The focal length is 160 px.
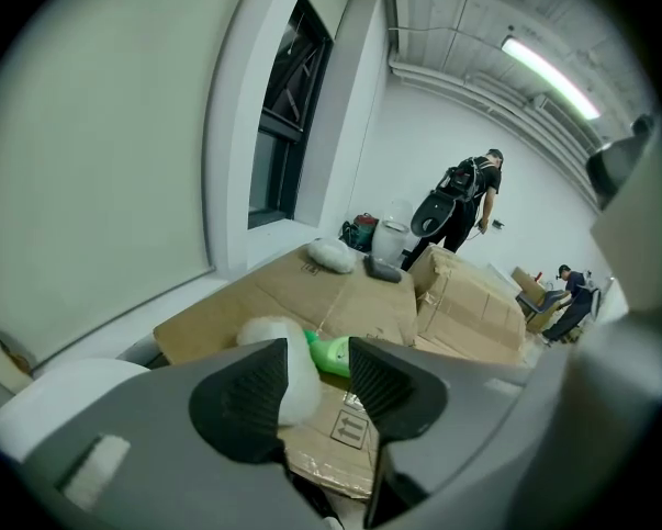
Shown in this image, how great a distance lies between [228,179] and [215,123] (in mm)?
172

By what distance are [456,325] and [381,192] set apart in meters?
2.21

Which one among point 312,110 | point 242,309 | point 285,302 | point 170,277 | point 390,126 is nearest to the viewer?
point 242,309

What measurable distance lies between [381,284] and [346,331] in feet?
0.87

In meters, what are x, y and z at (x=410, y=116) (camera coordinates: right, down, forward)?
(1.140, -2.057, 1.732)

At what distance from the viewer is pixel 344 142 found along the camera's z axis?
104.8 cm

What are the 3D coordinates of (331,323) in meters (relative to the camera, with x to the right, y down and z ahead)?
(0.001, 0.137, 0.378)

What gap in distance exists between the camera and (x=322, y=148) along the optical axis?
101.2 cm

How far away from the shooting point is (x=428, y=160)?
1.94 meters

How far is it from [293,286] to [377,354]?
397mm

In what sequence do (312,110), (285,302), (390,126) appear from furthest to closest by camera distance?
(390,126) → (312,110) → (285,302)

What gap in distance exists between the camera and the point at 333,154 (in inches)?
39.93

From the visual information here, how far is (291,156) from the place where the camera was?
107.2 centimetres

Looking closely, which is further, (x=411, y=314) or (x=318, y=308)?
(x=411, y=314)

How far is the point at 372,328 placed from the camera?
398mm

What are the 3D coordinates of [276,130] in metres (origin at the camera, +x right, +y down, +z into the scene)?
(-0.307, -0.784, 0.764)

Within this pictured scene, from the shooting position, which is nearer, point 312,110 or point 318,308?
point 318,308

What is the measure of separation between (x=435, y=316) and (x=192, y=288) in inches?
33.18

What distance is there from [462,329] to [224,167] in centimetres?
94.3

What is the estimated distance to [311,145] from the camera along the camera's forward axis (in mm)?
1015

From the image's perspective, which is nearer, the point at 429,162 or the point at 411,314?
the point at 411,314

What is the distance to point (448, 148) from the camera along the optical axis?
70.63 inches

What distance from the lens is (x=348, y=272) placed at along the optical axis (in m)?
0.57
